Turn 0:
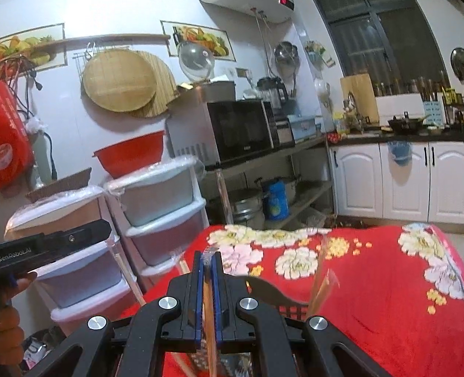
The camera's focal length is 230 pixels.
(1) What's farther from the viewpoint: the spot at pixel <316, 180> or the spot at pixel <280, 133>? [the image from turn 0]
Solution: the spot at pixel <316, 180>
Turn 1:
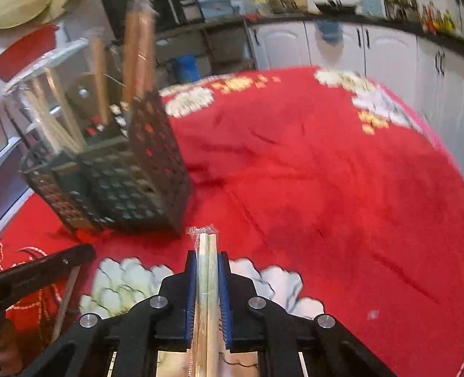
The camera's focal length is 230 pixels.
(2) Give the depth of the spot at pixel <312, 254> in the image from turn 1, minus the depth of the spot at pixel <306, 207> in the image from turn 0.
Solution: -1.40 meters
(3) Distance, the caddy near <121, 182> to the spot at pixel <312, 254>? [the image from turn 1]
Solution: roughly 0.17 meters
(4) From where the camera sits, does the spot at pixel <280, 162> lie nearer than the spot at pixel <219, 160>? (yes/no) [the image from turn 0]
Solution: no
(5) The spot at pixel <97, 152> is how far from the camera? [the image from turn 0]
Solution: roughly 0.69 meters
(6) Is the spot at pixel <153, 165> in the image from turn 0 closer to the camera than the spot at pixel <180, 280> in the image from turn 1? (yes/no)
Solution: no
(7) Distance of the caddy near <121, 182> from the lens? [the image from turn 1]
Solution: roughly 0.17 meters
